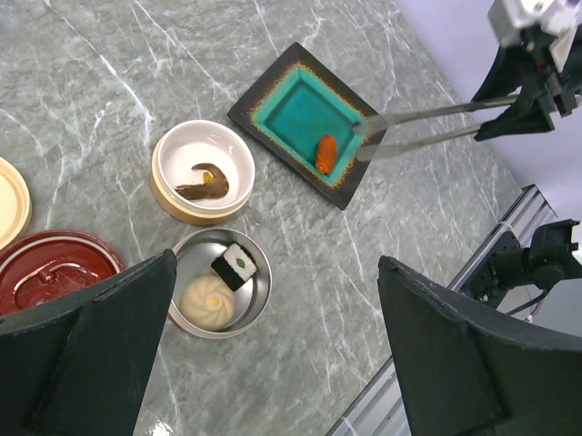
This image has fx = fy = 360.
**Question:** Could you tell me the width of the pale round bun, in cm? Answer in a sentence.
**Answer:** To fit around the pale round bun, the fingers should spread 5.6 centimetres.

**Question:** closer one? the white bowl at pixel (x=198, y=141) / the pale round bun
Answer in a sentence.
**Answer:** In the comparison between the white bowl at pixel (x=198, y=141) and the pale round bun, the closer to the camera is the pale round bun.

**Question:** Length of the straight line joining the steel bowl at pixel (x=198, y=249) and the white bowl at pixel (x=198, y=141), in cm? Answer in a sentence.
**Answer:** The direct distance between the steel bowl at pixel (x=198, y=249) and the white bowl at pixel (x=198, y=141) works out to 13.1 centimetres.

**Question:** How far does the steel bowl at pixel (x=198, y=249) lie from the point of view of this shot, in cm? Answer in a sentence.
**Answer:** From where the picture was taken, the steel bowl at pixel (x=198, y=249) is about 39.9 centimetres away.

